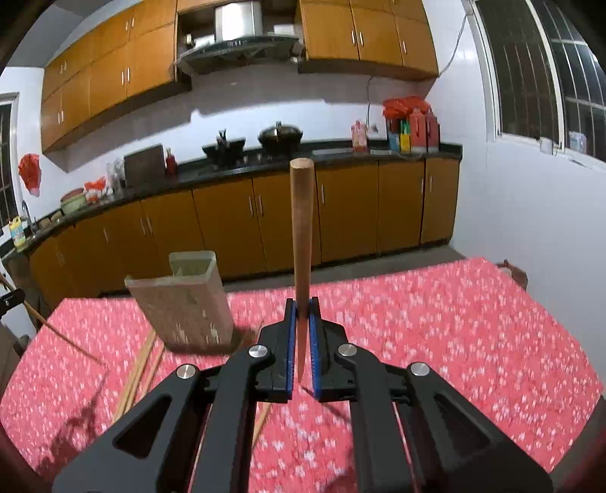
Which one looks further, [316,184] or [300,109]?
[300,109]

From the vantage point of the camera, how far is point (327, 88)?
1.615m

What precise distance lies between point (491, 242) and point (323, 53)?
1.768m

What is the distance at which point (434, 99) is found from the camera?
1.498 m

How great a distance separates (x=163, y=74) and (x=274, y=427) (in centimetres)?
187.3

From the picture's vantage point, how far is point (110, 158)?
1508 millimetres

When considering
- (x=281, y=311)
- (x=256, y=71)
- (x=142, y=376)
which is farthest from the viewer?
(x=256, y=71)

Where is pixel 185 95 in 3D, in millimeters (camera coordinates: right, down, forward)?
(-967, -1241, 1454)

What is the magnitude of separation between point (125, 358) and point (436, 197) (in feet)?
6.237

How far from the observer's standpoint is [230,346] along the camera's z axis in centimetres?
31.3

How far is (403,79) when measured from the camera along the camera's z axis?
1.589 meters

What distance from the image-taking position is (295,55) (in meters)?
1.363

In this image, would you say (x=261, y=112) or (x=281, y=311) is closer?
(x=281, y=311)

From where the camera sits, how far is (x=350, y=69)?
146.0cm

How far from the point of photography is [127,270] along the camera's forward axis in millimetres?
1409

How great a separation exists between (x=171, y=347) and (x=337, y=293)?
1.032ft

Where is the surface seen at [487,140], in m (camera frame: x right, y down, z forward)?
(1.272, -0.728, 1.107)
